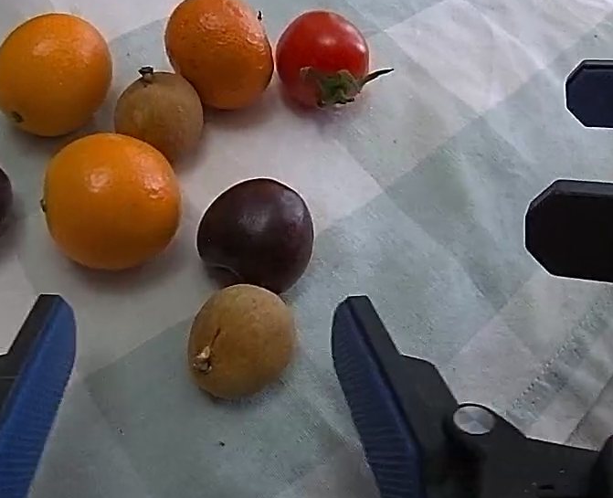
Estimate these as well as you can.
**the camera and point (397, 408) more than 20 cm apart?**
no

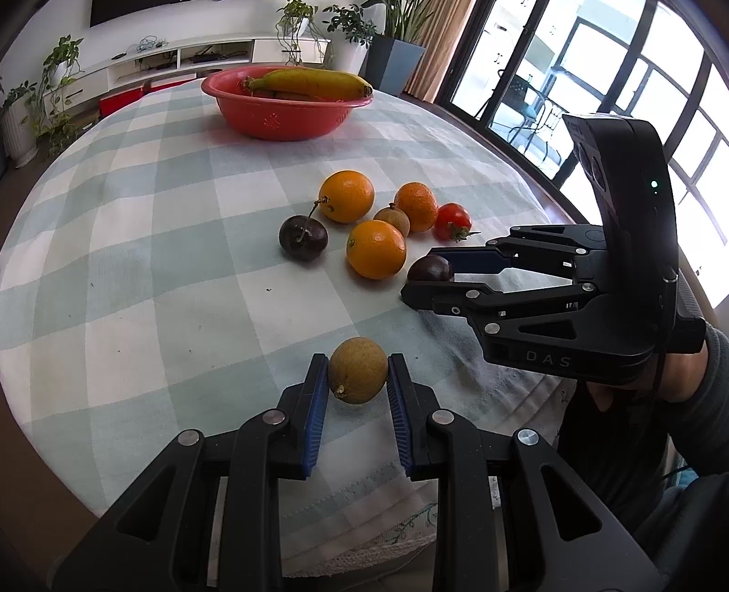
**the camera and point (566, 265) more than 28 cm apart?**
no

